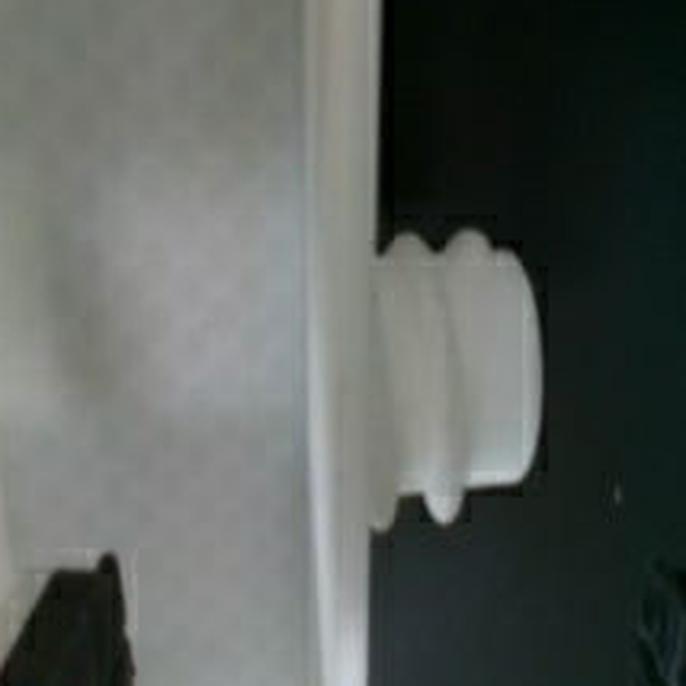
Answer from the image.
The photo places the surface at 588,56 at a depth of 0.10 metres.
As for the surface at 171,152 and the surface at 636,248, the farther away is the surface at 636,248.
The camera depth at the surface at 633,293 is 0.11 metres.
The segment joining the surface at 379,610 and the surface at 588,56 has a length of 0.08 metres.
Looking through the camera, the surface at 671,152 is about 0.11 metres away.
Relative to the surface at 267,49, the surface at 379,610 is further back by 0.03 metres.
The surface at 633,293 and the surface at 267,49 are 0.09 metres apart.
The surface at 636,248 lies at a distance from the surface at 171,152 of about 0.10 metres.
